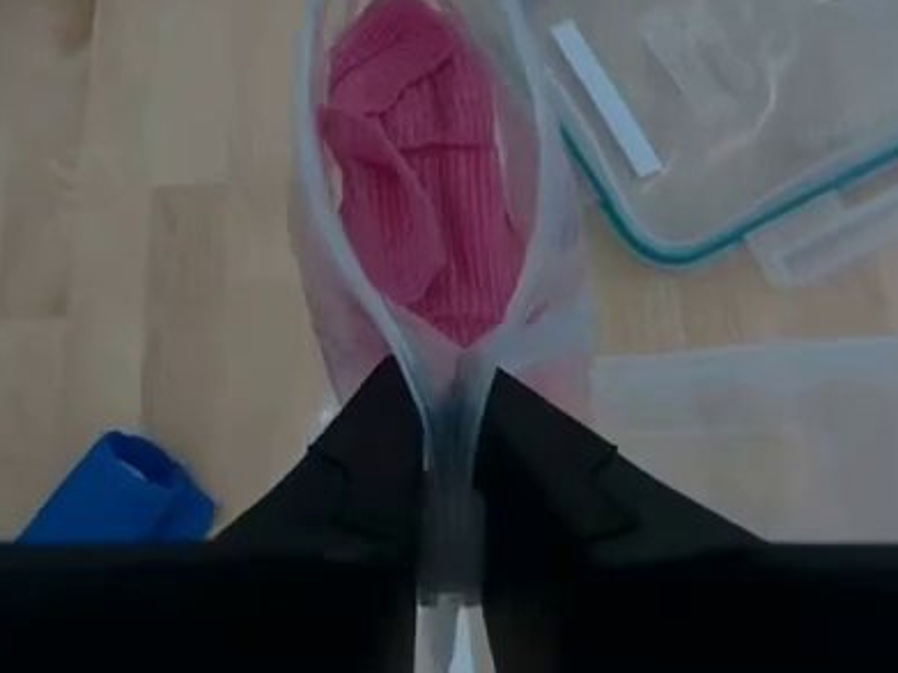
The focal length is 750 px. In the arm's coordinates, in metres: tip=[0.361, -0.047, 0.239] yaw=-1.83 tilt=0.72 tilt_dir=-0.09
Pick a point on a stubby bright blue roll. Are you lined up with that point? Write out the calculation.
Stubby bright blue roll: pixel (127, 499)
Going straight down, the gripper lands at: (467, 486)
Offset right in the picture ≈ -0.145 m
Offset up in the picture ≈ -0.006 m
Picture right, in the arm's axes = (cos(yaw), sin(yaw)) = (cos(-1.83), sin(-1.83)) = (-0.256, -0.967)
Picture up, in the arm's axes = (-sin(yaw), cos(yaw)) = (0.967, -0.256)
Move = offset right × picture right + offset up × picture up = -0.145 × (-0.256, -0.967) + (-0.006) × (0.967, -0.256) = (0.031, 0.142) m
Target = tip + move = (0.361, -0.047) + (0.031, 0.142) = (0.392, 0.095) m
Distance to move = √(0.031² + 0.142²) = 0.145 m
Lined up (within 0.02 m)? 0.145 ≥ 0.02, so no
